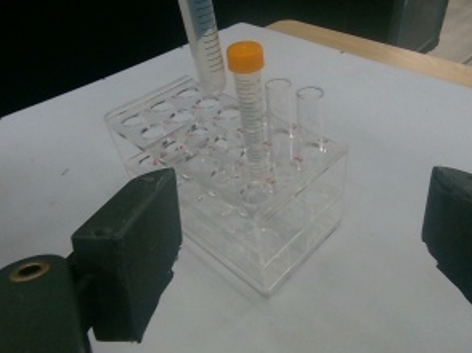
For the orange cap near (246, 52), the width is 19 millimetres.
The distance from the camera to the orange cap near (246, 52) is 194 millimetres.
